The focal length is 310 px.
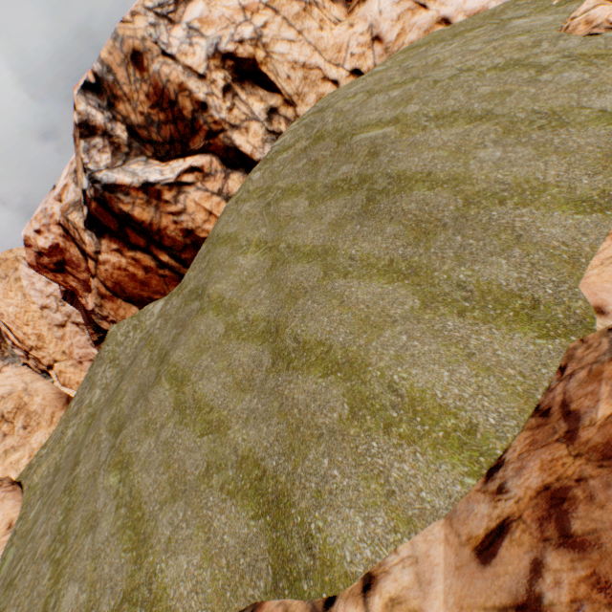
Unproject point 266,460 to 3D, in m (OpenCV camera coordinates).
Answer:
(-0.88, 3.42, 6.77)

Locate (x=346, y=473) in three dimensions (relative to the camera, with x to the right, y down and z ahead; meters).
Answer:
(0.72, 2.98, 5.44)

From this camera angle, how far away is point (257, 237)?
13.8m

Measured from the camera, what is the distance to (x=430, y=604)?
355 centimetres

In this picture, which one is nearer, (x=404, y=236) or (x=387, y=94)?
(x=404, y=236)

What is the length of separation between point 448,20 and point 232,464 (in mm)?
27202

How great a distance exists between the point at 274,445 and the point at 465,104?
40.2 feet

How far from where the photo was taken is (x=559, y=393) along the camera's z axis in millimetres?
4898

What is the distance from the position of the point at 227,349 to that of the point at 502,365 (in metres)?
7.89

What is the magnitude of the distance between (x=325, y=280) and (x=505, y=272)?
4553 millimetres

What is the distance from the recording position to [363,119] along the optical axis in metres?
13.1

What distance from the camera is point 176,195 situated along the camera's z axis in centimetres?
1970

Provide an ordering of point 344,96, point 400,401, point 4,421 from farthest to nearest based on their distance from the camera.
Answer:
point 4,421
point 344,96
point 400,401

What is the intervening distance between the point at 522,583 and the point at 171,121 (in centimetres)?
2408

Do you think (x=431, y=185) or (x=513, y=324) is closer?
(x=513, y=324)

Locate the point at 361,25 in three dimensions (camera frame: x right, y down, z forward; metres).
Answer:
(3.68, -18.46, 20.12)

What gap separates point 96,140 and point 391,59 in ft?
65.0

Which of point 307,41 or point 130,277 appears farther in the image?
point 130,277

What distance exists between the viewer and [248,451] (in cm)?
730

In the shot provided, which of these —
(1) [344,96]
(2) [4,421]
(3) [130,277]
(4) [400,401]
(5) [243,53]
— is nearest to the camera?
(4) [400,401]

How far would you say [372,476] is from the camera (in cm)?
527

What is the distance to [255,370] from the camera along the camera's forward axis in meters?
9.00

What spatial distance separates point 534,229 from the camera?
270 inches
